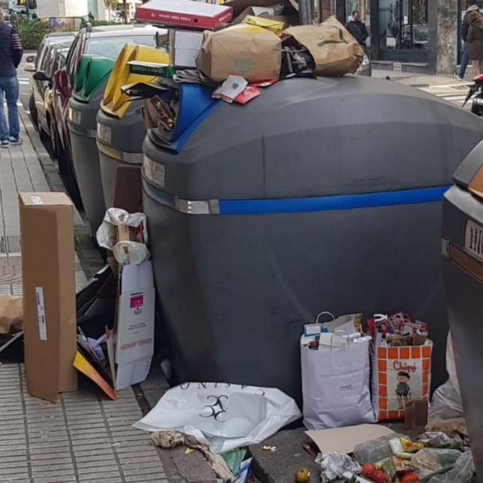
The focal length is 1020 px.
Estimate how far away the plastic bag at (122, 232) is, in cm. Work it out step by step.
Opposite edges: (122, 209), (122, 265)
Physical span ≈ 28.1 cm
Apparent span = 265 − 209 = 56 px
Depth = focal length × physical span / apparent span = 1020 × 28.1 / 56 = 511.8 cm
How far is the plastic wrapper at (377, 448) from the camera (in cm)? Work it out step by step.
Opposite edges: (353, 449), (396, 436)
Physical span ≈ 18.1 cm
Apparent span = √((396 − 353)² + (449 − 436)²) = 45 px
Depth = focal length × physical span / apparent span = 1020 × 18.1 / 45 = 410.3 cm
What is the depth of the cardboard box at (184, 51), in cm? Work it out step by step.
Opposite edges: (186, 30), (186, 68)
Physical span ≈ 18.4 cm
Apparent span = 68 − 30 = 38 px
Depth = focal length × physical span / apparent span = 1020 × 18.4 / 38 = 493.9 cm
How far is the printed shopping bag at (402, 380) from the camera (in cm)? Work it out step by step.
Opposite edges: (383, 341), (382, 421)
Physical span ≈ 36.3 cm
Apparent span = √((383 − 382)² + (421 − 341)²) = 80 px
Depth = focal length × physical span / apparent span = 1020 × 36.3 / 80 = 462.8 cm
